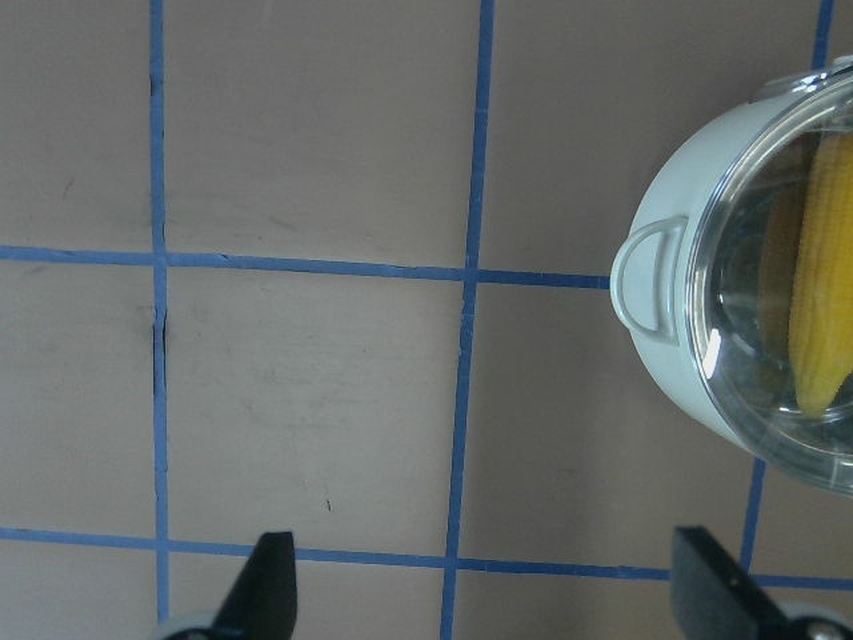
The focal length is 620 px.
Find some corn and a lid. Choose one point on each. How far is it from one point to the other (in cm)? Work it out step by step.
Corn: at (821, 303), depth ~ 38.7 cm
Lid: at (753, 327), depth ~ 43.5 cm
Difference across the image ~ 2.4 cm
Depth difference = 43.5 - 38.7 = 4.8 cm
Distance = sqrt(difference across the image**2 + depth difference**2) = sqrt(2.4**2 + 4.8**2) = 5.4 cm
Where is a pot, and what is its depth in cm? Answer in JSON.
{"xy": [695, 266], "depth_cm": 33.2}
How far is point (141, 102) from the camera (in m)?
0.455
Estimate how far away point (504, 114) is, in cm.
45.1
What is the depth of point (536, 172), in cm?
45.7
